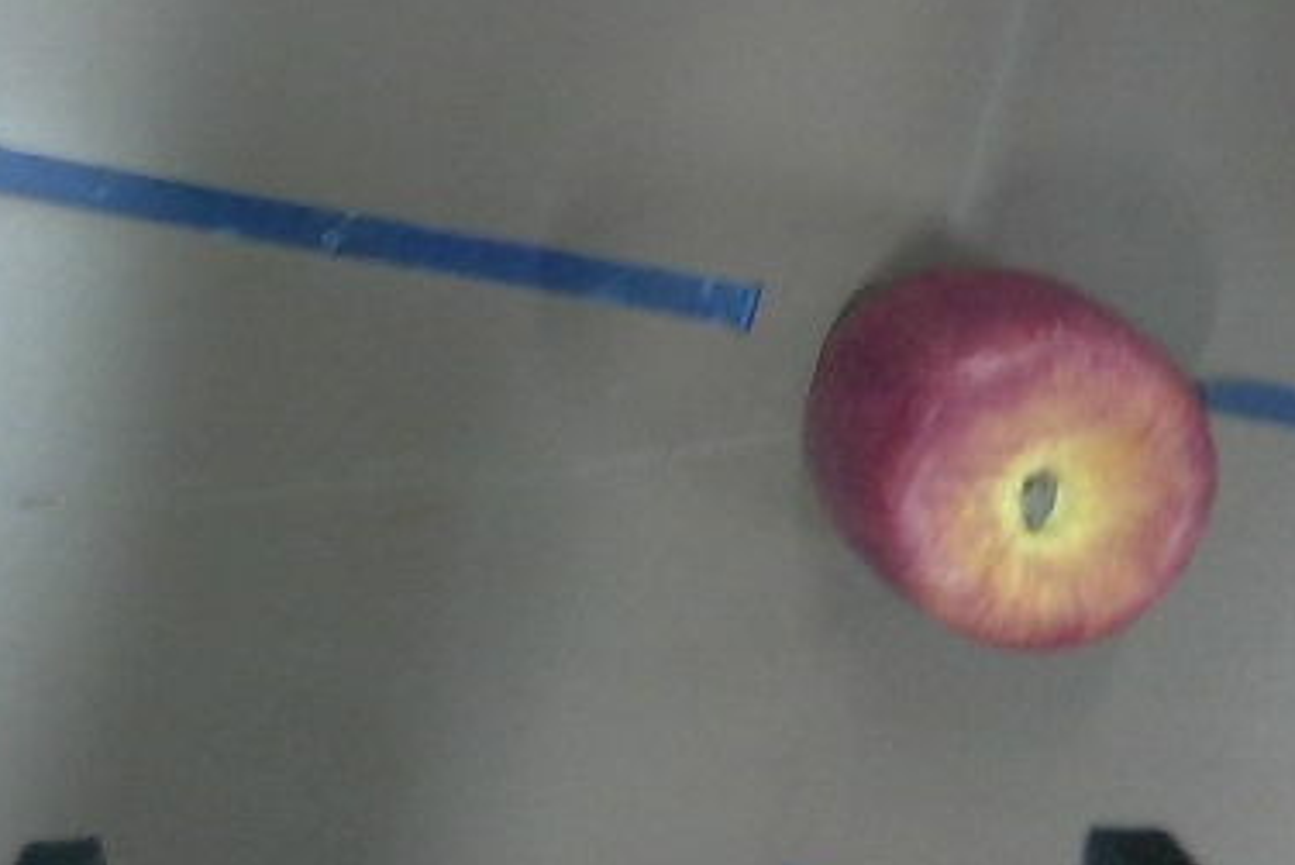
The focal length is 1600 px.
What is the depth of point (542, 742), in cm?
37.2
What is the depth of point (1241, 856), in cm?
39.3
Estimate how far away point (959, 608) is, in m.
0.305
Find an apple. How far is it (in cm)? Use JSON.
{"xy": [1014, 460], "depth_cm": 29.8}
